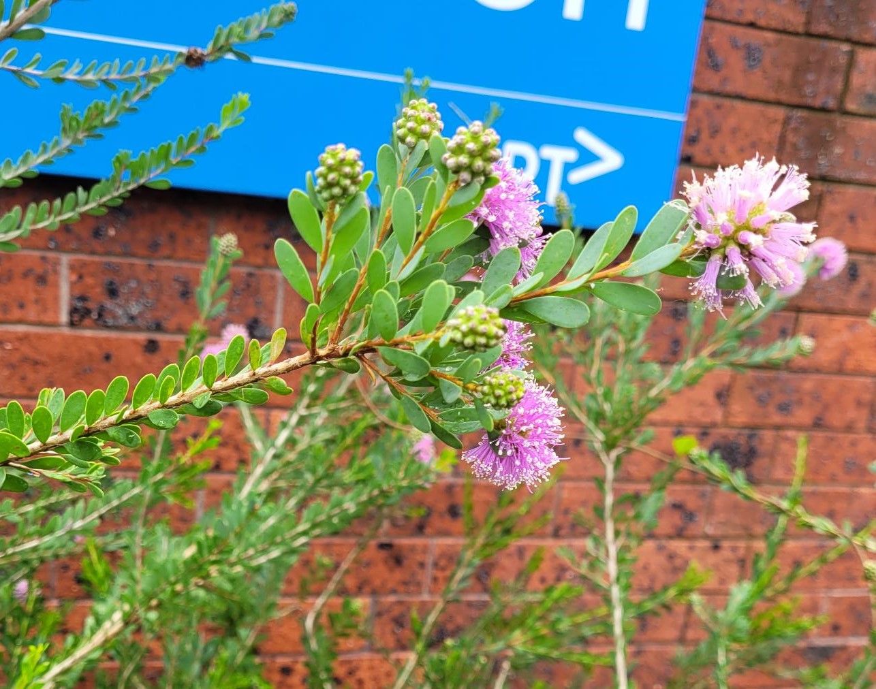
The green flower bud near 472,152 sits 22 centimeters from the camera.
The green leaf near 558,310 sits 23 centimeters from the camera.
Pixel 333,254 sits 23 centimeters from the camera.
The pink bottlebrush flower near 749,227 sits 24 centimeters from the camera.
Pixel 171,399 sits 24 centimeters from the camera.
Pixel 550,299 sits 23 centimeters from the camera.
